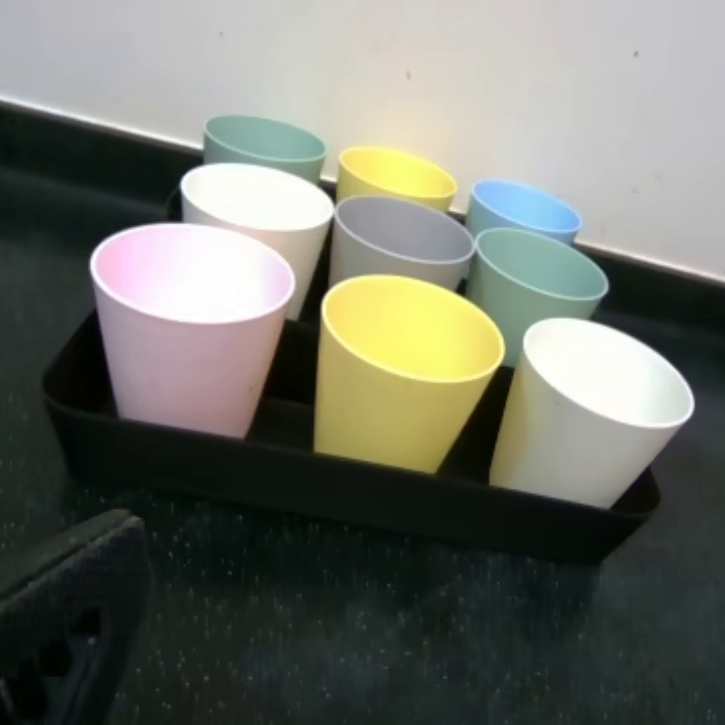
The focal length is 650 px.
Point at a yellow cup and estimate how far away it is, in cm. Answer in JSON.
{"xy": [411, 343], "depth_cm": 32.9}
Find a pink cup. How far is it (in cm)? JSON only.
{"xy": [192, 282], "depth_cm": 30.4}
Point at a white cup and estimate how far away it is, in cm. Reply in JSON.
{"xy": [591, 379], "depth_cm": 34.4}
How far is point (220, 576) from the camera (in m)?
0.272
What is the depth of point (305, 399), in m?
0.366
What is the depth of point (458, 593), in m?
0.299
